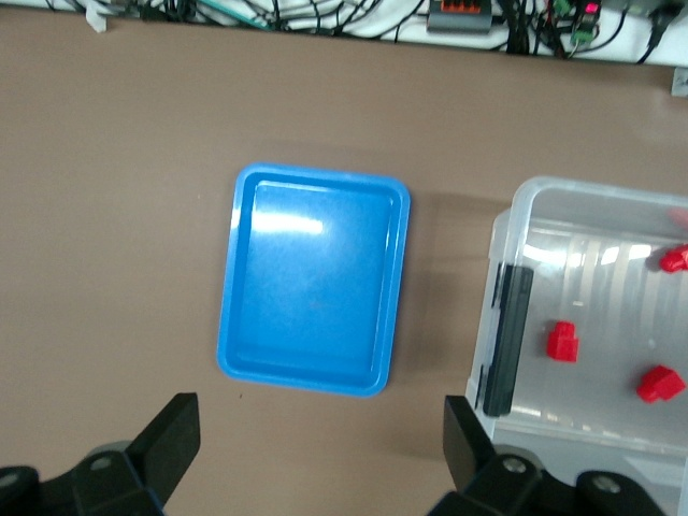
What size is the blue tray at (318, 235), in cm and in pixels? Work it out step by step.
Physical size ≈ 32.9 cm
Opposite edges: (298, 387), (325, 171)
Apparent size = sqrt((325 - 298)^2 + (387 - 171)^2) = 218 px
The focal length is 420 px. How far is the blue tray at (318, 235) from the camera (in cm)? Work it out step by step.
Distance from the camera = focal length * physical size / apparent size = 420 * 32.9 / 218 = 63.4 cm
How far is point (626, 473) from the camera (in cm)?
58.4
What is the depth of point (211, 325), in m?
0.66
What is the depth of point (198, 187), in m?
0.66
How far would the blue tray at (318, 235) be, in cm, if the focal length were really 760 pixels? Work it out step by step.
Distance from the camera = focal length * physical size / apparent size = 760 * 32.9 / 218 = 114.7 cm
